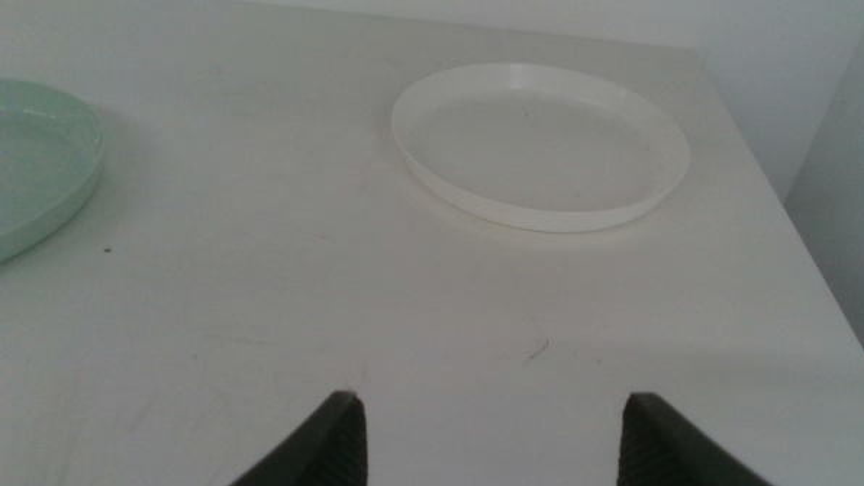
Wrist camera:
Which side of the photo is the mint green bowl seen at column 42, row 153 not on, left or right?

right

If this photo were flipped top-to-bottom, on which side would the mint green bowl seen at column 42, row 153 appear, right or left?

left

